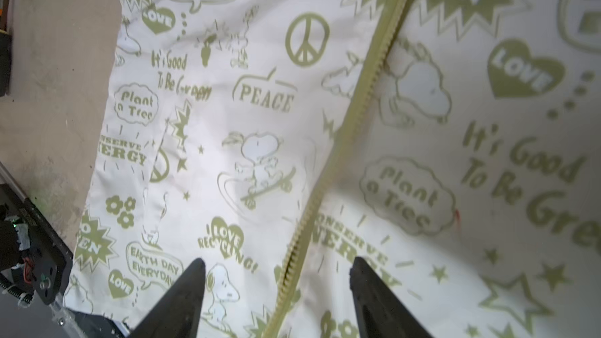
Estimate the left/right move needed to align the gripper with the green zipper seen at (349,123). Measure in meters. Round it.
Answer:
0.04 m right, more or less.
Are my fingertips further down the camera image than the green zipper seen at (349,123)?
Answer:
Yes.
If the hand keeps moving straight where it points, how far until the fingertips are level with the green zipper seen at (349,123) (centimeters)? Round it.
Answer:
7 cm more.
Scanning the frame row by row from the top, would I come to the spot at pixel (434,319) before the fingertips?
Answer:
No.
